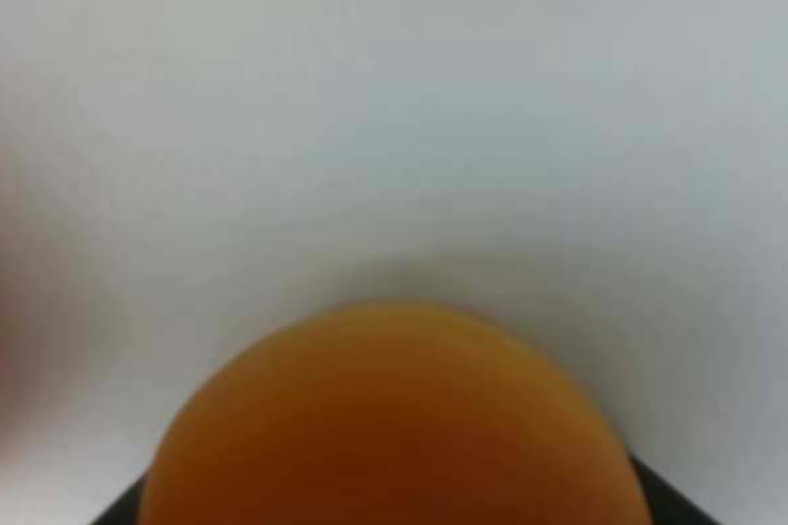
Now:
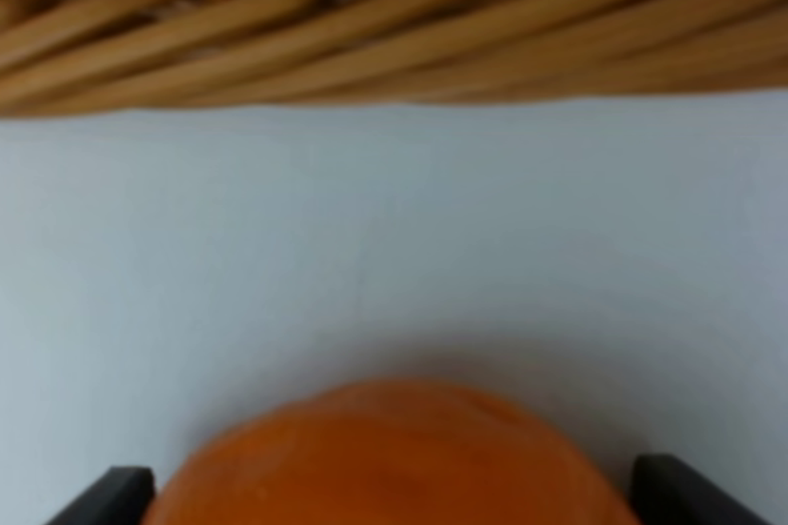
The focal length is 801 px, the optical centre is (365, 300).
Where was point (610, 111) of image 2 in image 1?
out of view
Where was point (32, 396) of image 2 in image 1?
out of view
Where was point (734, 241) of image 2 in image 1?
out of view
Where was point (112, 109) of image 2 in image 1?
out of view
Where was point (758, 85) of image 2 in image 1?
out of view
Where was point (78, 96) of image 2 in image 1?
out of view
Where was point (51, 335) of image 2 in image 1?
out of view
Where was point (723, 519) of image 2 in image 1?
on the gripper
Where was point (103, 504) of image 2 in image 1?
on the gripper
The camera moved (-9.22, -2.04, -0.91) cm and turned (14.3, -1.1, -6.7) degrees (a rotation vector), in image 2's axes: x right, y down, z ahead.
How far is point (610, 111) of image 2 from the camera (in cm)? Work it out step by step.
Match in image 1: out of view, so can't triangulate
Estimated depth: about 12.0 cm
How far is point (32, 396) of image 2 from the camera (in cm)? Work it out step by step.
Match in image 1: out of view, so can't triangulate
Estimated depth: about 13.1 cm
